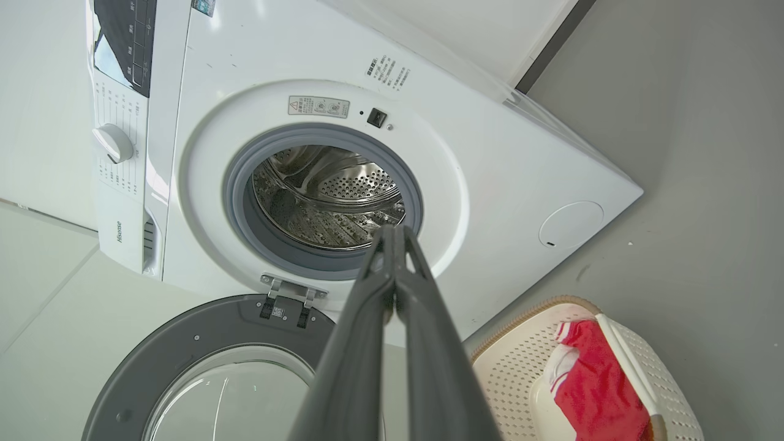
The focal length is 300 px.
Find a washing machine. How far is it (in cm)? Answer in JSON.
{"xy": [301, 129], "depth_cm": 43.2}
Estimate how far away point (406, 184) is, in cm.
49.0
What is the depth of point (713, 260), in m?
0.404
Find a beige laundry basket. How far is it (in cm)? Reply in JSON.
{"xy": [510, 357], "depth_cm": 55.1}
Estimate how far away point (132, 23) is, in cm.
33.9
